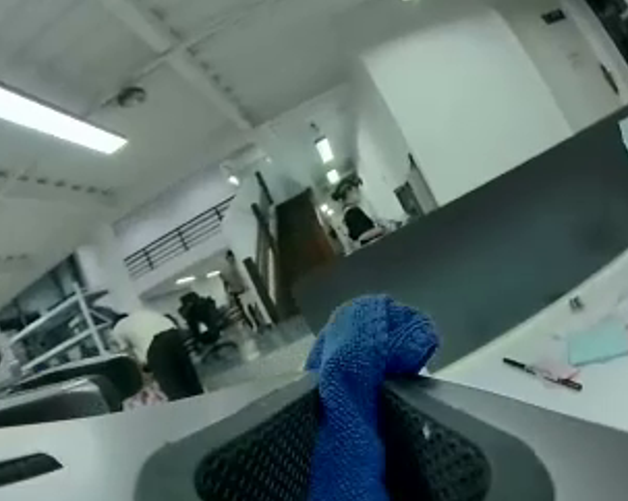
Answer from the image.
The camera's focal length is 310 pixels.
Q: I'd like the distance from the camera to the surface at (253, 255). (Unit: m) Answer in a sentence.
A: From the lens, the surface at (253, 255) is about 5.058 meters away.
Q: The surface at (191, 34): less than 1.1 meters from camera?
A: no
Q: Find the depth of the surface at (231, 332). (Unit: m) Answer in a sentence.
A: The depth of the surface at (231, 332) is 5.126 meters.
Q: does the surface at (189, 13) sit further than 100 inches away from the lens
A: no
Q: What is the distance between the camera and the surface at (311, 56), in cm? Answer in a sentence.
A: From the lens, the surface at (311, 56) is about 278.0 centimeters away.
